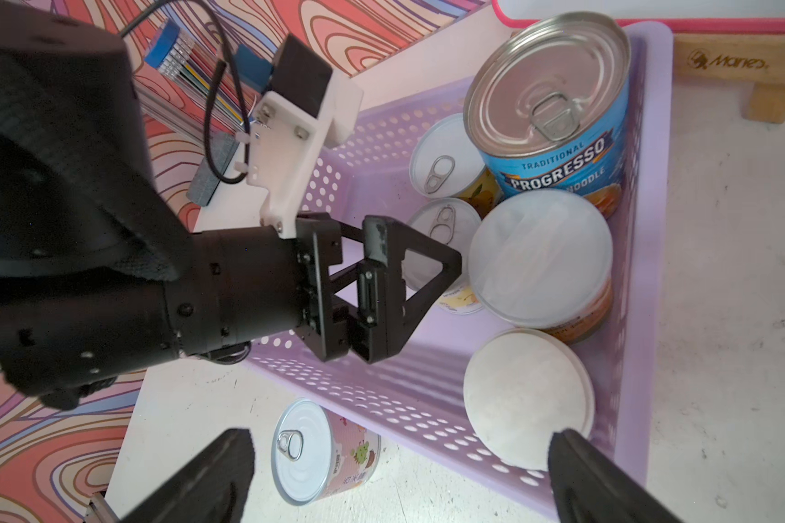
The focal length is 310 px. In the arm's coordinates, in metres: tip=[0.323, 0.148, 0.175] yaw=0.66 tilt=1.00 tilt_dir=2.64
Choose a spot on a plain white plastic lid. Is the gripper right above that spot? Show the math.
Plain white plastic lid: at (522, 393)
Spot straight below the gripper: (495, 436)
Gap right in the picture ~ 0.017 m
Gap up in the picture ~ 0.020 m
Picture right, in the arm's axes = (cos(yaw), sin(yaw)) = (cos(0.66), sin(0.66)) = (0.790, 0.613)
Picture up, in the arm's axes = (-sin(yaw), cos(yaw)) = (-0.613, 0.790)
Move = gap right * picture right + gap up * picture up = 0.017 * (0.790, 0.613) + 0.020 * (-0.613, 0.790) = (0.001, 0.026) m
Target = tip + move = (0.323, 0.148) + (0.001, 0.026) = (0.324, 0.174) m
Distance to move = sqrt(0.001**2 + 0.026**2) = 0.026 m
Lined up (within 0.02 m)? 0.026 >= 0.02, so no
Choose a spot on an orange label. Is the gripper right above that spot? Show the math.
Orange label: at (585, 319)
Spot straight below the gripper: (495, 436)
Gap right in the picture ~ 0.054 m
Gap up in the picture ~ 0.057 m
Picture right, in the arm's axes = (cos(yaw), sin(yaw)) = (cos(0.66), sin(0.66)) = (0.790, 0.613)
Picture up, in the arm's axes = (-sin(yaw), cos(yaw)) = (-0.613, 0.790)
Move = gap right * picture right + gap up * picture up = 0.054 * (0.790, 0.613) + 0.057 * (-0.613, 0.790) = (0.008, 0.078) m
Target = tip + move = (0.323, 0.148) + (0.008, 0.078) = (0.331, 0.226) m
Distance to move = sqrt(0.008**2 + 0.078**2) = 0.078 m
Lined up (within 0.02 m)? 0.078 >= 0.02, so no
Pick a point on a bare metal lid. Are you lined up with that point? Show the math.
Bare metal lid: at (519, 90)
Spot straight below the gripper: (495, 436)
Gap right in the picture ~ 0.046 m
Gap up in the picture ~ 0.175 m
Picture right, in the arm's axes = (cos(yaw), sin(yaw)) = (cos(0.66), sin(0.66)) = (0.790, 0.613)
Picture up, in the arm's axes = (-sin(yaw), cos(yaw)) = (-0.613, 0.790)
Move = gap right * picture right + gap up * picture up = 0.046 * (0.790, 0.613) + 0.175 * (-0.613, 0.790) = (-0.071, 0.166) m
Target = tip + move = (0.323, 0.148) + (-0.071, 0.166) = (0.252, 0.314) m
Distance to move = sqrt((-0.071)**2 + 0.166**2) = 0.181 m
Lined up (within 0.02 m)? 0.181 >= 0.02, so no
